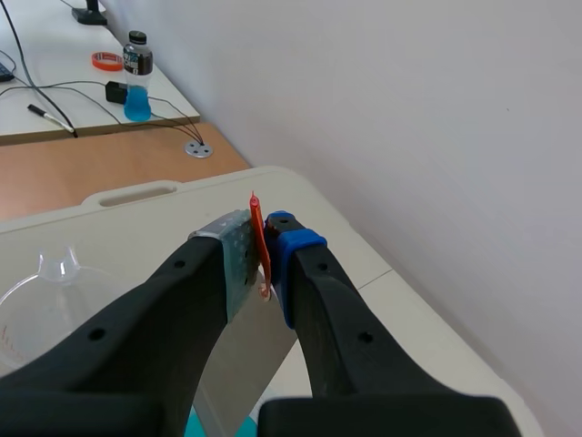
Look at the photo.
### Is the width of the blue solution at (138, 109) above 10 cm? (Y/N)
N

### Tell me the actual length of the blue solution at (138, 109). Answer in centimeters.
~9.3 cm

